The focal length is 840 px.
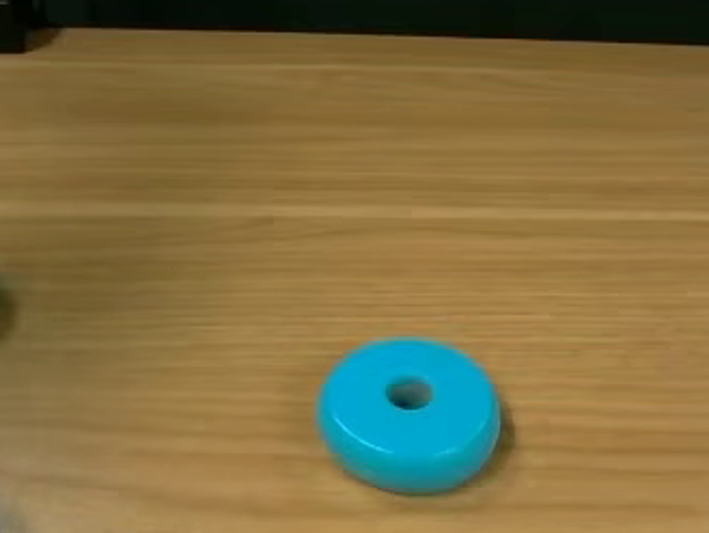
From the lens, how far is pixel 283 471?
0.937 ft

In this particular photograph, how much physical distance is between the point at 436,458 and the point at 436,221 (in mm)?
168

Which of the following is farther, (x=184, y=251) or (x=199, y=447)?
(x=184, y=251)

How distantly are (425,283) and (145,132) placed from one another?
0.201m

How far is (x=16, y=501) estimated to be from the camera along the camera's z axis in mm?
274

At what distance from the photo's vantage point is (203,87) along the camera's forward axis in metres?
0.528

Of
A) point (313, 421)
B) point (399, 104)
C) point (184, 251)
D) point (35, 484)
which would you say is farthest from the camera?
point (399, 104)

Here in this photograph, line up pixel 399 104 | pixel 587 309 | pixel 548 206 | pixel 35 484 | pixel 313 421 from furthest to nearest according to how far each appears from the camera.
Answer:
pixel 399 104, pixel 548 206, pixel 587 309, pixel 313 421, pixel 35 484

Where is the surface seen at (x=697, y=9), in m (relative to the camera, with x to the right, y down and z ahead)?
(0.272, -0.204, 0.653)

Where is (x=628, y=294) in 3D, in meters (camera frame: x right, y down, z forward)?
(0.123, 0.013, 0.369)

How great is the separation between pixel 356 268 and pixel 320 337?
0.050 m

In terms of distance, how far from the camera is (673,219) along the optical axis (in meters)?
0.419

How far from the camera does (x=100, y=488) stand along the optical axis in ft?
0.917

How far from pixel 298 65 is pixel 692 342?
0.325m

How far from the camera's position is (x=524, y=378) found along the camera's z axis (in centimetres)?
32.3

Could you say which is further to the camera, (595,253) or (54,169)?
(54,169)

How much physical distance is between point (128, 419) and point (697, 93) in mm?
427

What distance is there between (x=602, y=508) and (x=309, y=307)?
0.477 ft

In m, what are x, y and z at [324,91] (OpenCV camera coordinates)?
(-0.018, -0.109, 0.526)

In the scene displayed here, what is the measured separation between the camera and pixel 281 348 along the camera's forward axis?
335mm

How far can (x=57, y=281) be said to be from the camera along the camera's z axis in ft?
1.212

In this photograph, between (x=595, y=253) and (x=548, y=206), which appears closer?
(x=595, y=253)

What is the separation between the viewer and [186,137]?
0.477 metres
